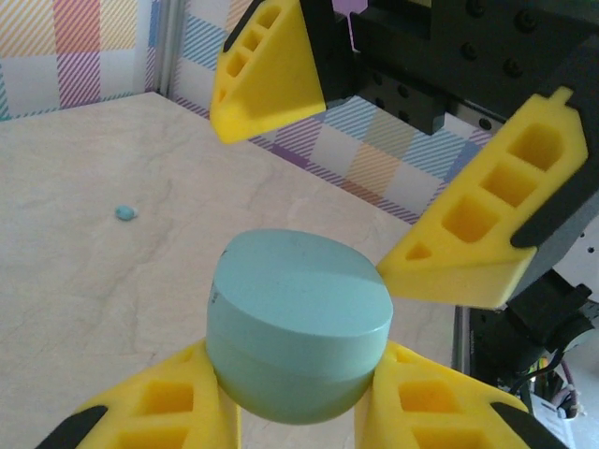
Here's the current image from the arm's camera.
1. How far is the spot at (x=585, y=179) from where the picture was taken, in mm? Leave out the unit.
80
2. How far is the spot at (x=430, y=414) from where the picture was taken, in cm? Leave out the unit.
5.7
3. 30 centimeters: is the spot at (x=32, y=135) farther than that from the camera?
yes
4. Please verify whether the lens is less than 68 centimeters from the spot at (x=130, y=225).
yes
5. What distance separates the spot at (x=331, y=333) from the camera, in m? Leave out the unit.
0.062
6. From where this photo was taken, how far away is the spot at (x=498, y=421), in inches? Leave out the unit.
2.2
